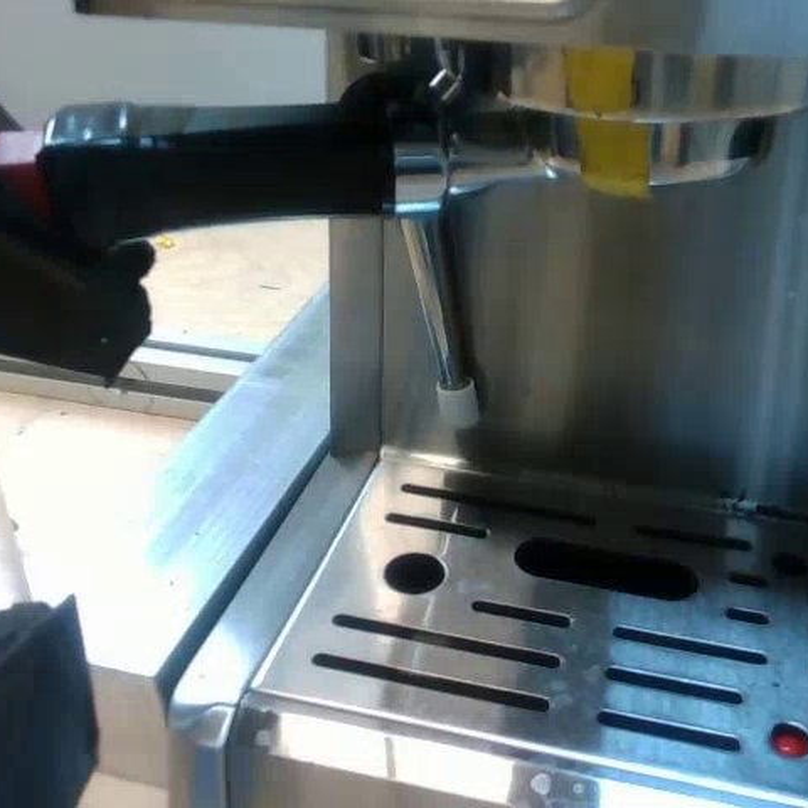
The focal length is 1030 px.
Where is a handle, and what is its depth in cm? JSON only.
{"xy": [130, 169], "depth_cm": 21.5}
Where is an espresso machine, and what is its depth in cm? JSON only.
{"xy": [664, 303], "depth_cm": 31.6}
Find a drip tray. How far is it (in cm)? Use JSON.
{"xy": [616, 640], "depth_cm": 29.2}
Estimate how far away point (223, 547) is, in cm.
33.4
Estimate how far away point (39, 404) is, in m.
0.51
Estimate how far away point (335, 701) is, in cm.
27.3
